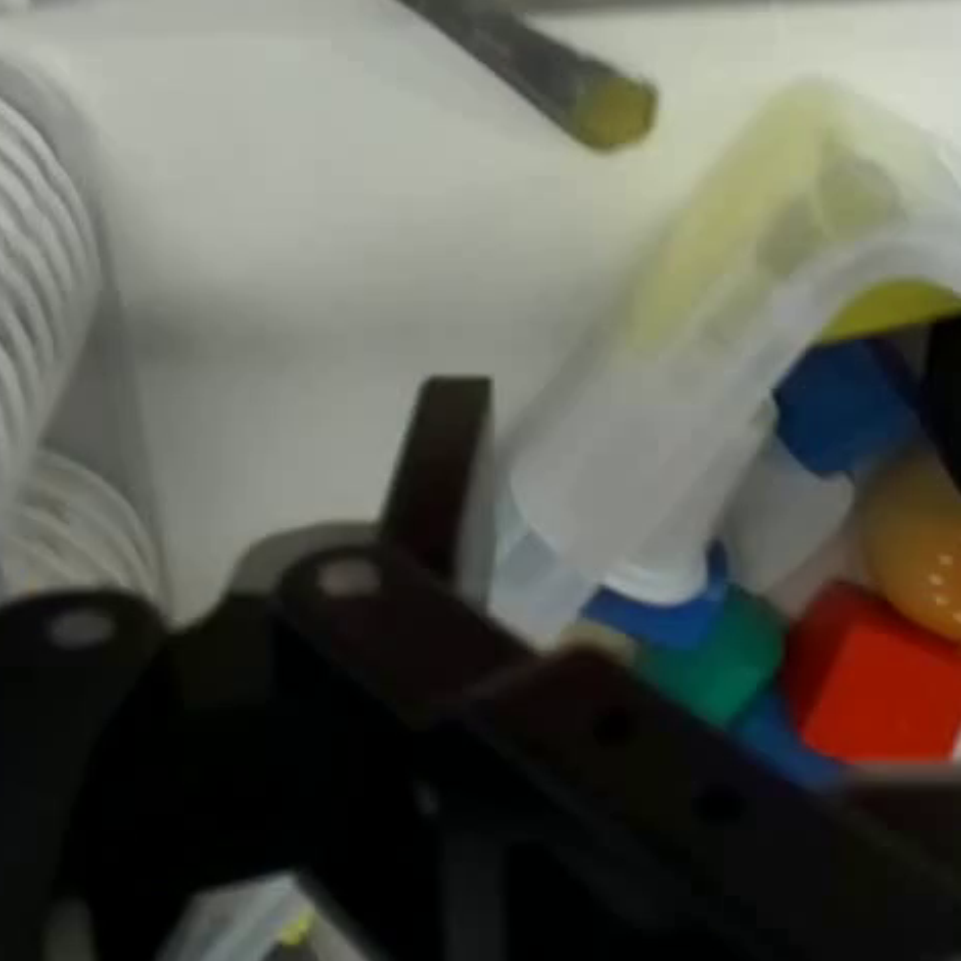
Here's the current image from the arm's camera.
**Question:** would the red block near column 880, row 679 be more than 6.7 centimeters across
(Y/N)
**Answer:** N.

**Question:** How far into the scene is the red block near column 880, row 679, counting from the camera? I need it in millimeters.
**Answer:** 377

